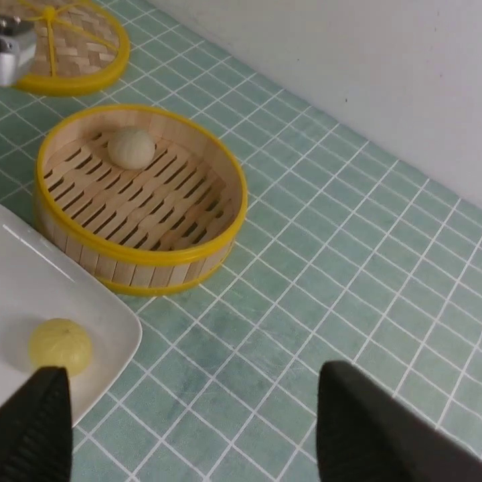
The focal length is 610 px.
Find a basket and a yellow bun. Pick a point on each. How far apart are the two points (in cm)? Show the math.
Basket: pixel (142, 225), depth ≈ 64.2 cm
Yellow bun: pixel (59, 343), depth ≈ 51.1 cm
Gap in the image plane ≈ 12.4 cm
Depth gap = 64.2 - 51.1 = 13.1 cm
Straight-line distance = sqrt(gap in the image plane^2 + depth gap^2) = sqrt(12.4^2 + 13.1^2) = 18.0 cm
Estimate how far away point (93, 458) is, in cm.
50.1
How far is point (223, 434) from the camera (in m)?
0.539
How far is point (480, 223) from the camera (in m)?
0.803
